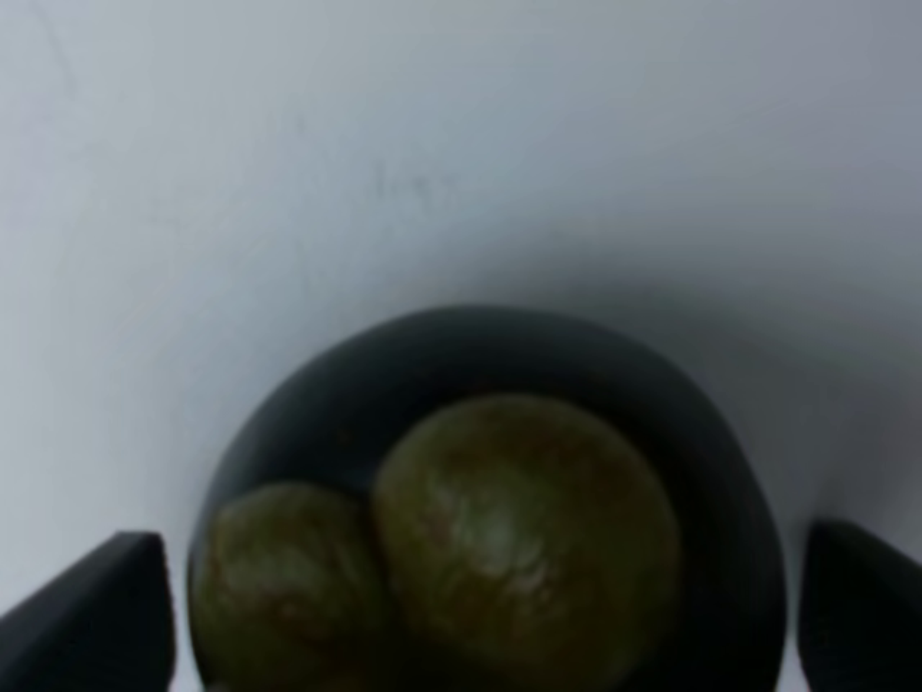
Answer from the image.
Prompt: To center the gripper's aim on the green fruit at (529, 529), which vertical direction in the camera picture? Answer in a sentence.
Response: In my own camera frame, to point at the green fruit at (529, 529) I have to go up.

